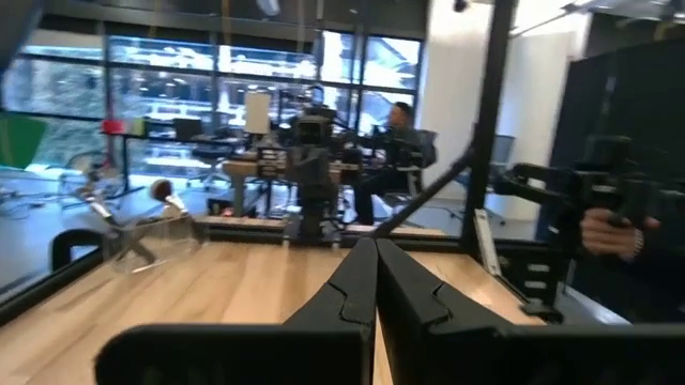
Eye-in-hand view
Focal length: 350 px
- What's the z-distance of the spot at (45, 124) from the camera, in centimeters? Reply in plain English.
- The spot at (45, 124) has a depth from the camera of 406.2 cm.
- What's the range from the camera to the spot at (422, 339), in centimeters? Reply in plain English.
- Relative to the camera, the spot at (422, 339) sits at a depth of 6.2 cm.
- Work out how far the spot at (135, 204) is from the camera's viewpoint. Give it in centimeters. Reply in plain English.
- From the lens, the spot at (135, 204) is about 361.1 cm away.
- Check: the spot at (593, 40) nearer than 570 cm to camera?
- Yes.
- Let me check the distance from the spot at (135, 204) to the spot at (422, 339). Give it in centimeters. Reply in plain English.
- The direct distance between the spot at (135, 204) and the spot at (422, 339) works out to 418.1 cm.
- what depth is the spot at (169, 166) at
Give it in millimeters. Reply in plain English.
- From the viewpoint of this photo, the spot at (169, 166) is 4061 mm away.
